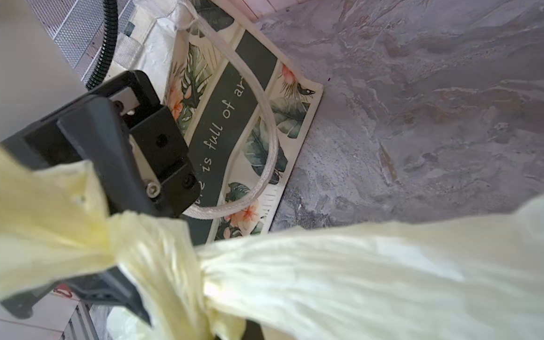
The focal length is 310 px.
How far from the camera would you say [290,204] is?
16.57 inches

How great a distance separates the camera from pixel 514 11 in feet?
1.120

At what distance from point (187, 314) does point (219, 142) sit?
1.102 ft

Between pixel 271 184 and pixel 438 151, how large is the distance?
0.200 meters

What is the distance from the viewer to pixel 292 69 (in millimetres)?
443

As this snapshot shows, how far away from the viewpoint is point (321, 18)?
552 millimetres

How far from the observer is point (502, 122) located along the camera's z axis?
0.306 metres

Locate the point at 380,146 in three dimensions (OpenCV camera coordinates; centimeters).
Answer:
(12.0, -2.6, 37.1)

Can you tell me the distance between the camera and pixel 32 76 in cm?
10.5

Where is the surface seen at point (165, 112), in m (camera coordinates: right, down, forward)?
(-0.053, -0.026, 0.149)

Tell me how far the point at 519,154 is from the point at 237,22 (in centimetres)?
30.7

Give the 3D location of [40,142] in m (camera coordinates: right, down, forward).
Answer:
(-0.083, -0.009, 0.103)

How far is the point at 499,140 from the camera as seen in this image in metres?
0.302

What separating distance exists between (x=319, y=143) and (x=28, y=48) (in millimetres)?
363

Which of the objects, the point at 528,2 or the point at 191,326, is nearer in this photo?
the point at 191,326

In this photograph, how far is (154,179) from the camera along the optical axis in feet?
0.477

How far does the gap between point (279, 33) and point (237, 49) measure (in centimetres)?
27.5

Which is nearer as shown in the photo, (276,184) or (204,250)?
(204,250)

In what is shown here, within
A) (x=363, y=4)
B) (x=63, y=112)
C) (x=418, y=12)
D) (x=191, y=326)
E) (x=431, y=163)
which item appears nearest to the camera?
(x=191, y=326)

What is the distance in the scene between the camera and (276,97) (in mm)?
427

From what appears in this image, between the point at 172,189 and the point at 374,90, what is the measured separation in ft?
1.082

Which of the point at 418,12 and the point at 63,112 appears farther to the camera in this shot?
the point at 418,12

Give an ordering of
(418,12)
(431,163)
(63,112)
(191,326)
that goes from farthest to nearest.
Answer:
1. (418,12)
2. (431,163)
3. (63,112)
4. (191,326)
